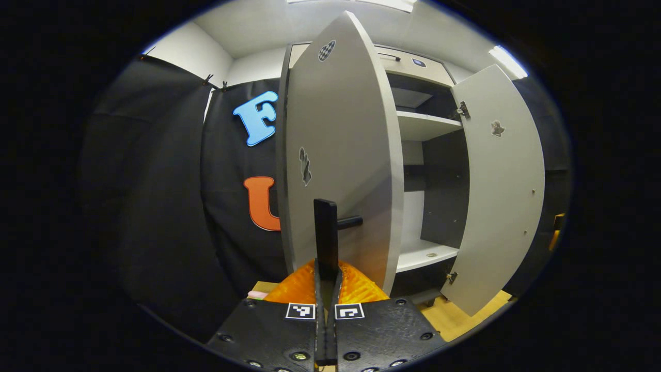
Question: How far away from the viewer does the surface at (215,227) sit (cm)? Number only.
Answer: 67.6

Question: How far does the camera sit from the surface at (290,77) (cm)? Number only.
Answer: 27.9

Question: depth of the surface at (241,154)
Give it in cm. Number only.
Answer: 70.9

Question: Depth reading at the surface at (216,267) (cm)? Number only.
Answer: 61.7

